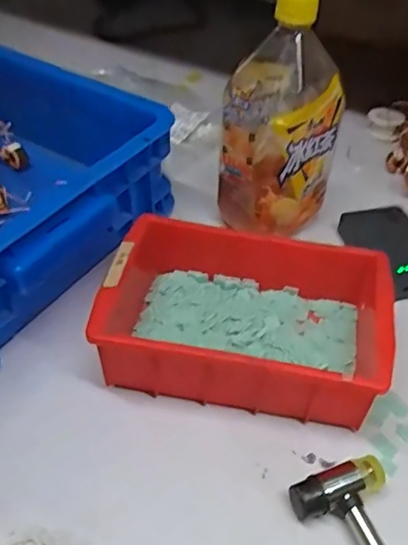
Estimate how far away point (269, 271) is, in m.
0.373
